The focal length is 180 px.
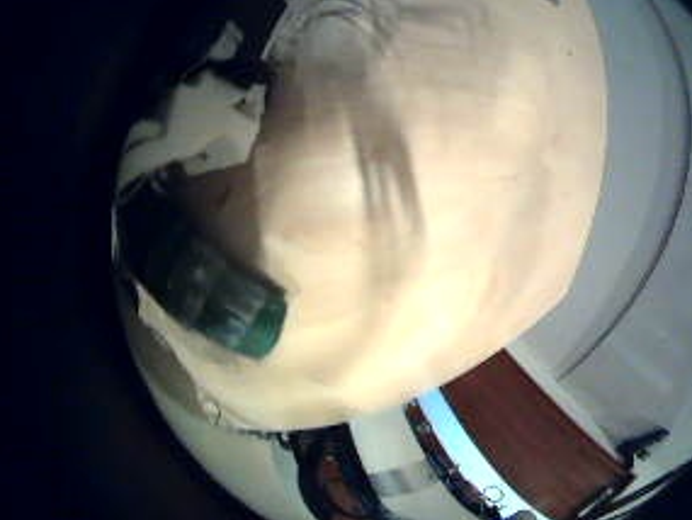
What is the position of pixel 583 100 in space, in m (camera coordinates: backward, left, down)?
(-0.016, -0.151, -0.120)

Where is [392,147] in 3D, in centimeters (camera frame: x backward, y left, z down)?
(-5.8, -1.3, -4.1)

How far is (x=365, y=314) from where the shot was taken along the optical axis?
100 millimetres

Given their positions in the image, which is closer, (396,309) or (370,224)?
(370,224)

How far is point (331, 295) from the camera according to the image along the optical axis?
92 mm

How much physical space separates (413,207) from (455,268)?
45 millimetres

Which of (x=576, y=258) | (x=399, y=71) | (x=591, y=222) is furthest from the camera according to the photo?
(x=576, y=258)

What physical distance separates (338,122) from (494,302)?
0.15 meters

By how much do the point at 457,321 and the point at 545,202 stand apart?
110mm

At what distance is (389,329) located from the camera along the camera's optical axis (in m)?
0.11

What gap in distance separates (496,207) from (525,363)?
58.39 inches

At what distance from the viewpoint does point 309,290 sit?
9.0 centimetres

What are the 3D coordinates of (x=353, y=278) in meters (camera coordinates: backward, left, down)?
(-0.087, -0.003, 0.008)

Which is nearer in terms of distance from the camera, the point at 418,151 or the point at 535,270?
the point at 418,151

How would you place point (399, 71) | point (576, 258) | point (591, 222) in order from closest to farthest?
point (399, 71)
point (591, 222)
point (576, 258)

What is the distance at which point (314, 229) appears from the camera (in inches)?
2.95

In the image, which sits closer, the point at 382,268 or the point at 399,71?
the point at 399,71

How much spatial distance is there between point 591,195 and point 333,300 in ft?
0.82

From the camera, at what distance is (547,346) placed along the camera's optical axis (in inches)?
23.34

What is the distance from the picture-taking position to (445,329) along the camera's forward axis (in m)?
0.12

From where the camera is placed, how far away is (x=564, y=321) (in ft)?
1.42

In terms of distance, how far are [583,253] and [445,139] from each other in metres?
0.80

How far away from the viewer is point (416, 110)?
0.05 m
